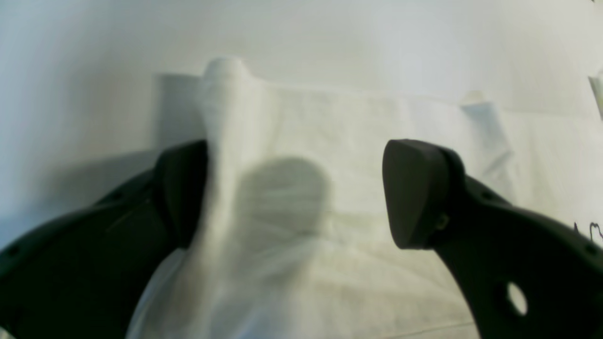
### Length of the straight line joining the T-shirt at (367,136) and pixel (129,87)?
12.4cm.

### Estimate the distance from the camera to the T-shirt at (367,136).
15.3cm.

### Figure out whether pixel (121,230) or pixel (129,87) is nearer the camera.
Pixel (121,230).

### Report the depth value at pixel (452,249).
7.5cm.

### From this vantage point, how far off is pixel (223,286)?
11.1cm.

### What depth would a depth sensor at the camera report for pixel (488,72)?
21.0cm.

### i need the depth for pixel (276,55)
14.5cm.

